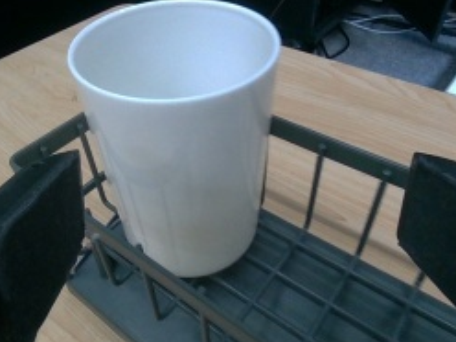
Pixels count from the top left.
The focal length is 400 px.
(1) The cup at (173, 59) length? Tell me briefly.
Solution: About 11.4 cm, I think.
(2) Let's figure out how wide the cup at (173, 59) is. Tell me briefly.
Solution: Something like 6.3 cm.
(3) Range to the cup at (173, 59)? Tell me briefly.
Solution: Estimated at 17.6 cm.
